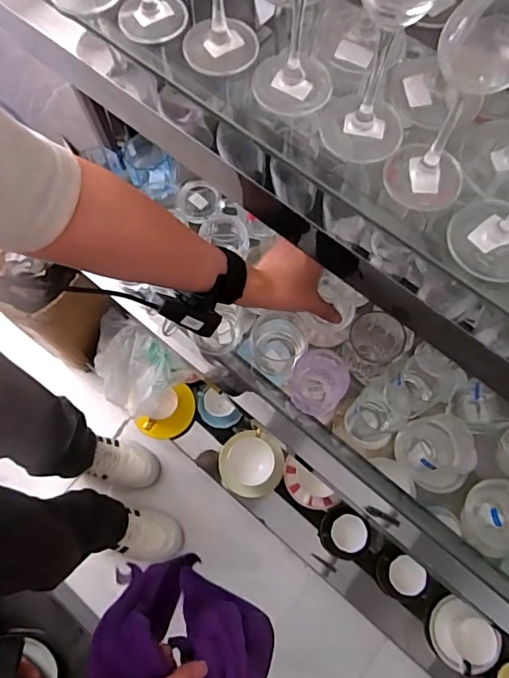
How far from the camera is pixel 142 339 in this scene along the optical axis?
105.7 centimetres

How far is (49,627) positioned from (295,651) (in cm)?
52.6

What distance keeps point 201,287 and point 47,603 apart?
934 mm

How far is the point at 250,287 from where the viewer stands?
1.639ft

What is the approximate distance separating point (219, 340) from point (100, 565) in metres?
1.20

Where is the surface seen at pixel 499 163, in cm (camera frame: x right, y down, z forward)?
(19.8, -14.1, 39.7)

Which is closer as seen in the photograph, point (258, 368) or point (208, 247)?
point (208, 247)

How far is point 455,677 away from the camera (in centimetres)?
101.9

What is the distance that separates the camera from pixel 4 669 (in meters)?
0.36

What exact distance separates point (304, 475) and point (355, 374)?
0.48m

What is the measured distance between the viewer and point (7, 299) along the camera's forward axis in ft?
3.23

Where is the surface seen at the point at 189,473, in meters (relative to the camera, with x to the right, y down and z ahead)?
(-0.189, 0.394, 1.437)

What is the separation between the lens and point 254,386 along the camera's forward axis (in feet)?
2.31

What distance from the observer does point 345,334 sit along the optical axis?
2.209 ft

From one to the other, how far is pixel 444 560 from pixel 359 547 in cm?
38.4

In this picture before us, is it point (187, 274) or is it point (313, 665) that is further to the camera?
point (313, 665)

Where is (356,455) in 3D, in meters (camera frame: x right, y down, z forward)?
(0.142, 0.162, 0.684)

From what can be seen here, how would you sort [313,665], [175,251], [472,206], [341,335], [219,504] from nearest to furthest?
[472,206]
[175,251]
[341,335]
[313,665]
[219,504]

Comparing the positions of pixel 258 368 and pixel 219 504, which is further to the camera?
pixel 219 504

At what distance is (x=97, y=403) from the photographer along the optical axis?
4.067ft

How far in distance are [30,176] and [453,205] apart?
0.995 ft

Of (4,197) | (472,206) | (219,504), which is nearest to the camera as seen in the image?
(4,197)

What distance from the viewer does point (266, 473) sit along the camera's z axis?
1048mm
